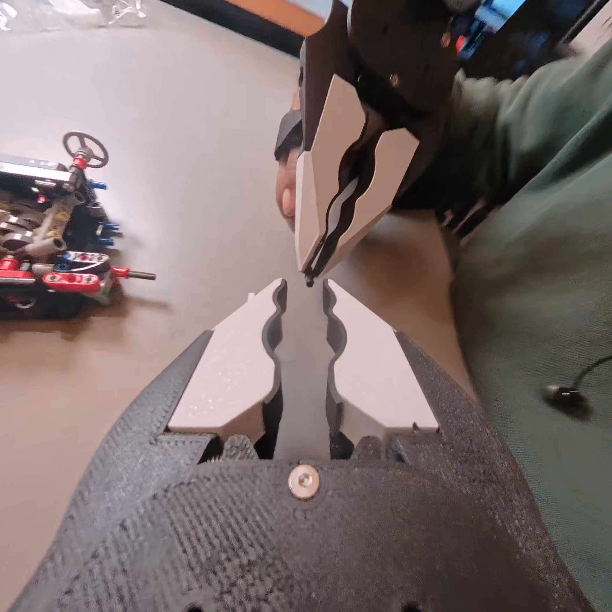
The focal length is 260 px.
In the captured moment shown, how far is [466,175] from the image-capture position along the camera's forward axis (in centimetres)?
31.0

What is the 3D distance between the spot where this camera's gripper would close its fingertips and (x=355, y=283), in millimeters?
102

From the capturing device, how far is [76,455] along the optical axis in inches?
4.98

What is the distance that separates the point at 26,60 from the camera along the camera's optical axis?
0.262m

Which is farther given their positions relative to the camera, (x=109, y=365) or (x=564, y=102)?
(x=564, y=102)

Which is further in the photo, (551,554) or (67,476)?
(67,476)

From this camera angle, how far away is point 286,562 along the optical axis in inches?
1.60

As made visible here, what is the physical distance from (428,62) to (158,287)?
217 mm

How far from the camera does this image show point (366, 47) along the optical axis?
0.131m

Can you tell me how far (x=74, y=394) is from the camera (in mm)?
139

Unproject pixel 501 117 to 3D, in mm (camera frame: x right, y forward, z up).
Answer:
(212, 279, 205)

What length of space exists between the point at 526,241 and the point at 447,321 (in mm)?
92

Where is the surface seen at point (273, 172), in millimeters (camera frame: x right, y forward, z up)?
(-37, 292, 152)

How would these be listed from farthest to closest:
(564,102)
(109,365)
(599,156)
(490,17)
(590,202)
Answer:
(490,17) → (564,102) → (599,156) → (590,202) → (109,365)

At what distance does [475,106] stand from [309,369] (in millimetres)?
325

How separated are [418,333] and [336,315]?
161 millimetres

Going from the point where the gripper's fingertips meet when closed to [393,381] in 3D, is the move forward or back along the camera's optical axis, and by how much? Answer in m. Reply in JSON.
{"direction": "back", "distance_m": 0.077}

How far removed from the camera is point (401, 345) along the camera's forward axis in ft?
0.292

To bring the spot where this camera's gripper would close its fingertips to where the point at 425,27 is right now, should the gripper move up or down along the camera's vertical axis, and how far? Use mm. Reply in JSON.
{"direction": "up", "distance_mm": 137}

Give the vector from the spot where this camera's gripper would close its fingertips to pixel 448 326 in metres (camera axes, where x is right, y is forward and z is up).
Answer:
(0.140, 0.099, -0.035)

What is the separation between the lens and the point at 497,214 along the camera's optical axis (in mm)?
273

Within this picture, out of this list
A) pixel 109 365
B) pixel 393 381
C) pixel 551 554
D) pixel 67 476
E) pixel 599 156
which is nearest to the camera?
pixel 551 554

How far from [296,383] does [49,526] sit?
0.432 feet

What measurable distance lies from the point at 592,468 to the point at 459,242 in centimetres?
40.0

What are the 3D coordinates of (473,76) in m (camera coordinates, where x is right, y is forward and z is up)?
(0.599, 0.918, 0.818)

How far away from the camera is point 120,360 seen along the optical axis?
6.02 inches

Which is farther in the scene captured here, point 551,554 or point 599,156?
point 599,156
